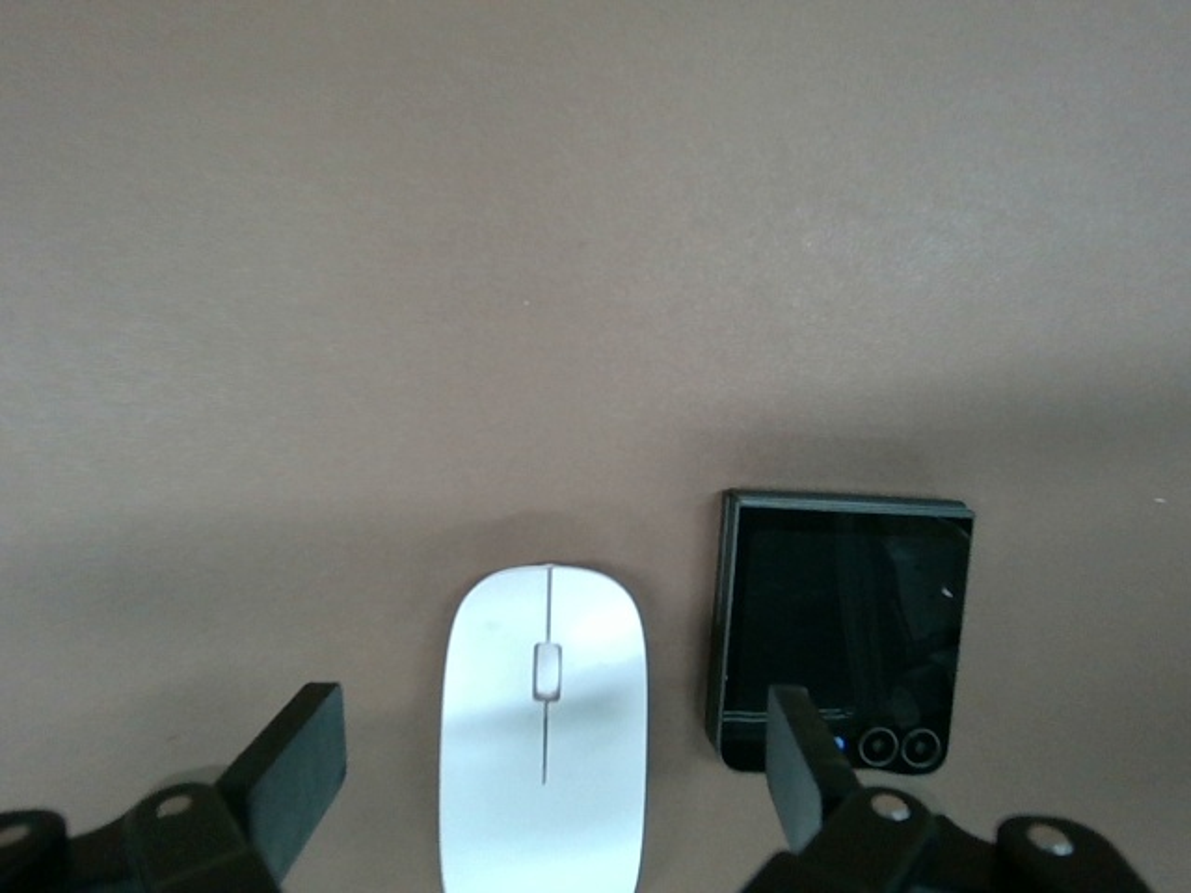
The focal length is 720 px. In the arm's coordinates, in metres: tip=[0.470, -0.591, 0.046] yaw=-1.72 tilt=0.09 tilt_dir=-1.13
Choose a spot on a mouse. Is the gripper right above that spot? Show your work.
Mouse: at (544, 678)
Where the gripper would land: (554, 683)
Error right in the image: about -0.003 m
Error up in the image: about 0.001 m
Image right, in the arm's axes = (cos(yaw), sin(yaw)) = (cos(-1.72), sin(-1.72)) = (-0.149, -0.989)
Image up, in the arm's axes = (-sin(yaw), cos(yaw)) = (0.989, -0.149)
Move = error right * image right + error up * image up = -0.003 * (-0.149, -0.989) + 0.001 * (0.989, -0.149) = (0.001, 0.003) m
New position = tip + move = (0.470, -0.591) + (0.001, 0.003) = (0.471, -0.588) m
Length of the move = sqrt(0.001^2 + 0.003^2) = 0.003 m
Lined up (within 0.02 m)? 0.003 < 0.02, so yes
